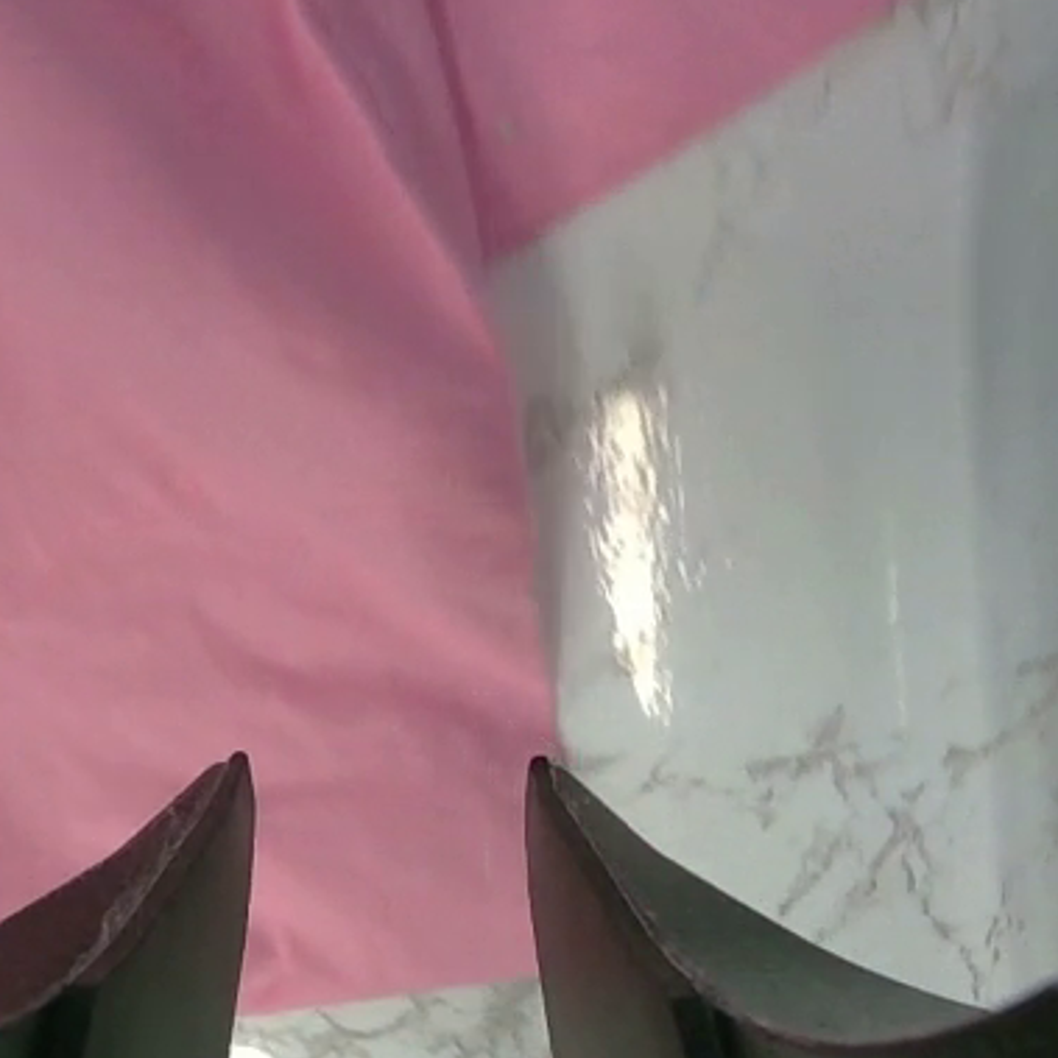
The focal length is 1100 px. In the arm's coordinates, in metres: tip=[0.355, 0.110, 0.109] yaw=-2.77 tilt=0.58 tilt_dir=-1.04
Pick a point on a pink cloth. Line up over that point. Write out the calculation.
Pink cloth: pixel (9, 392)
Where the gripper would land: (432, 611)
Offset right in the image: about -0.084 m
Offset up in the image: about 0.047 m
Image right, in the arm's axes = (cos(yaw), sin(yaw)) = (cos(-2.77), sin(-2.77)) = (-0.932, -0.363)
Image up, in the arm's axes = (-sin(yaw), cos(yaw)) = (0.363, -0.932)
Move = offset right * image right + offset up * image up = -0.084 * (-0.932, -0.363) + 0.047 * (0.363, -0.932) = (0.095, -0.013) m
New position = tip + move = (0.355, 0.110) + (0.095, -0.013) = (0.450, 0.097) m
Distance to move = sqrt(0.095^2 + (-0.013)^2) = 0.096 m
Lined up to begin with (within 0.02 m)? 0.096 >= 0.02, so no
